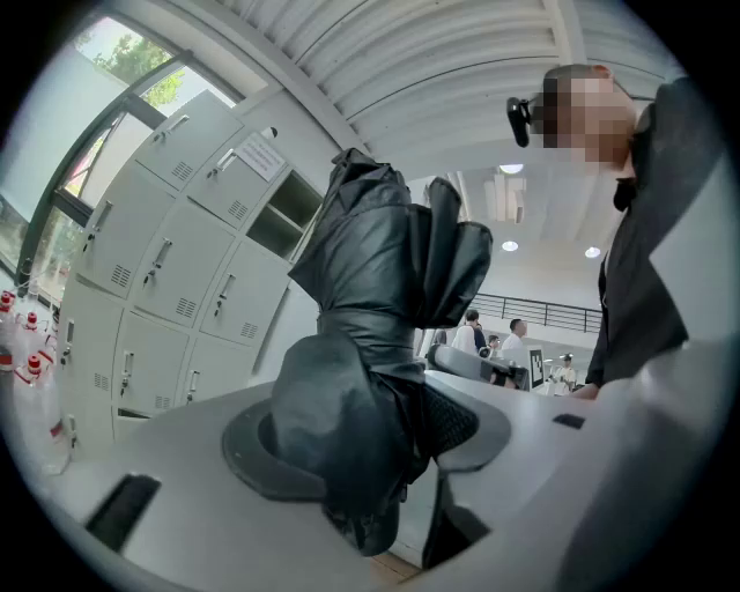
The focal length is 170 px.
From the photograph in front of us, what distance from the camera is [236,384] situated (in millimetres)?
676

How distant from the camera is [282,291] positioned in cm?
82.7

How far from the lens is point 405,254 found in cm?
10.0

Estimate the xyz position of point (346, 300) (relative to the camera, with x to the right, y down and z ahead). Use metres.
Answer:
(-0.013, 0.004, 0.097)

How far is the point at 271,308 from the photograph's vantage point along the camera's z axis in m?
0.79

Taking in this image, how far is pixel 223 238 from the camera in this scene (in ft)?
1.90

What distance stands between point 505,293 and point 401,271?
681.8cm

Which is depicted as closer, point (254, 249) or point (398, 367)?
point (398, 367)

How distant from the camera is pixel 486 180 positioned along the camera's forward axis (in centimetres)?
336.9

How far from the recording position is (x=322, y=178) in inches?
53.74

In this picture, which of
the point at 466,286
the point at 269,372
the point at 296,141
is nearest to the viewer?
the point at 466,286

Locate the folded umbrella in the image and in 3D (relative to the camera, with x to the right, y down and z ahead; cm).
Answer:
[371,290], at (0.1, -0.1, 9.6)

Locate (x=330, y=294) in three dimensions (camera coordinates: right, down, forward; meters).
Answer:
(-0.023, 0.001, 0.101)

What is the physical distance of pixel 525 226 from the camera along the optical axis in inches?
143.74

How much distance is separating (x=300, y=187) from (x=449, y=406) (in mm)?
1113

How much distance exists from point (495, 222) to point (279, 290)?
584.4 cm

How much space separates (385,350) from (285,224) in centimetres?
101.0

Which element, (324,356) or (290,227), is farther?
(290,227)
